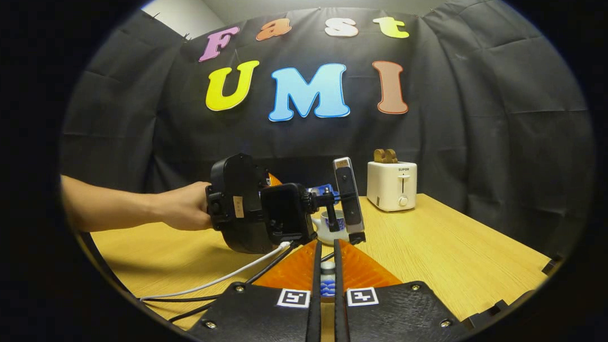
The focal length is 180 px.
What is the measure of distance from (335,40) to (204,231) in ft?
3.521

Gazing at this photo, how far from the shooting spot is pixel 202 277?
0.198m

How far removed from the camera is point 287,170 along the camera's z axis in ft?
2.530

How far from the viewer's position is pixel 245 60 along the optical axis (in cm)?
75.8

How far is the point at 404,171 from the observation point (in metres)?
0.459

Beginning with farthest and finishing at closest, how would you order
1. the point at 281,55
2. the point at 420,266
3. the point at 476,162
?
the point at 281,55 → the point at 476,162 → the point at 420,266

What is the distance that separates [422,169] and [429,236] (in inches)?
19.23

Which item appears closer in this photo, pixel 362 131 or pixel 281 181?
pixel 362 131

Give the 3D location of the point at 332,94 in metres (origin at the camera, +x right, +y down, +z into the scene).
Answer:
(0.115, -0.372, 0.696)

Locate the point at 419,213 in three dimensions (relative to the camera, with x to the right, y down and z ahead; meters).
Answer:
(0.338, 0.150, 0.438)

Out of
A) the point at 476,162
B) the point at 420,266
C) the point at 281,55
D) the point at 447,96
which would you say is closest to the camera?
the point at 420,266

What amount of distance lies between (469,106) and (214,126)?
1177mm

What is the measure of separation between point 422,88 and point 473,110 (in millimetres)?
286

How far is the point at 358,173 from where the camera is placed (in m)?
0.721

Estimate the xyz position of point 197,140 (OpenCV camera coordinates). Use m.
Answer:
(-0.568, -0.172, 0.812)

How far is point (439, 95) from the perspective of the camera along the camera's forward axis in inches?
22.71

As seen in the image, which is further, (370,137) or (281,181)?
(281,181)

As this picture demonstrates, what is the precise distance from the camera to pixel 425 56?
1.912 feet

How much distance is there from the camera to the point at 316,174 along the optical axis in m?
0.754

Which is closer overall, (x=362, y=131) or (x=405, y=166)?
(x=405, y=166)

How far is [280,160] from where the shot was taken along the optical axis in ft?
2.516

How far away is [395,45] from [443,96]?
41.0cm

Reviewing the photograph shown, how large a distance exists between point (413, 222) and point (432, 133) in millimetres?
510
